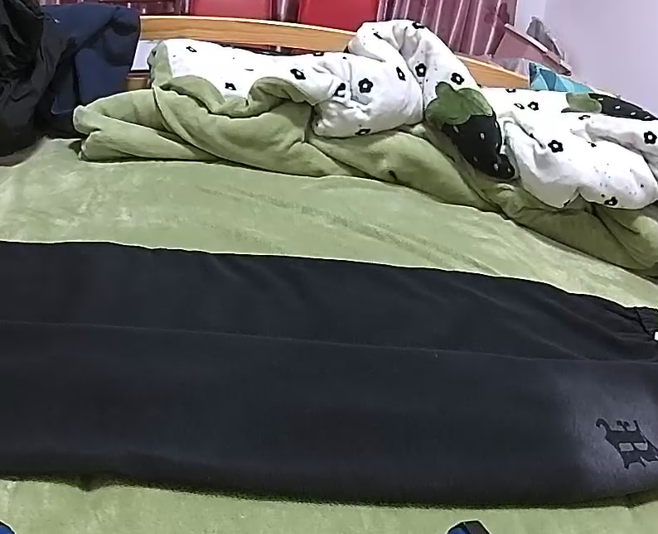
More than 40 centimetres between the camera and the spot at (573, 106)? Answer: Yes
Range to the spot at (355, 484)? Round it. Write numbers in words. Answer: Twenty-nine centimetres
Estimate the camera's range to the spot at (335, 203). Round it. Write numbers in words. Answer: Seventy-seven centimetres
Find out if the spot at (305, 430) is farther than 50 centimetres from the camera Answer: No
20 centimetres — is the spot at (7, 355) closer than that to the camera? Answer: No
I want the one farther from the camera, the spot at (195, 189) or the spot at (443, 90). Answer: The spot at (443, 90)
